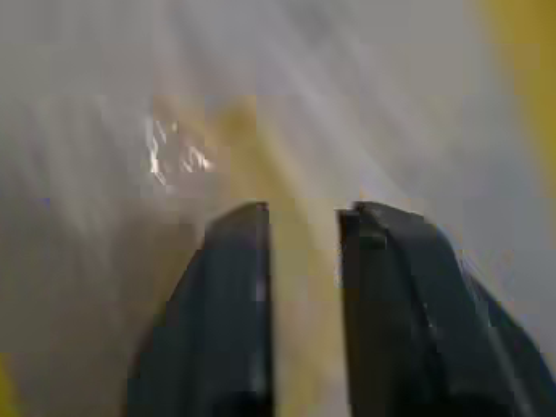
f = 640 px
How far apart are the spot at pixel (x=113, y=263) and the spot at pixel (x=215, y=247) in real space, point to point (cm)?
3
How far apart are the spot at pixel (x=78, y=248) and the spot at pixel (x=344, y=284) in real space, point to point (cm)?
4
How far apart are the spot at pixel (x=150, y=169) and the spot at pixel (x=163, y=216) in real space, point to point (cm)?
1
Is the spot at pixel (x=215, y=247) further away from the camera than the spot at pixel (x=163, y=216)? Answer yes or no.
No
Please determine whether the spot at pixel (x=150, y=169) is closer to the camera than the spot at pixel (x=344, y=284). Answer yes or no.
No
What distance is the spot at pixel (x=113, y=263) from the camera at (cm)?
10
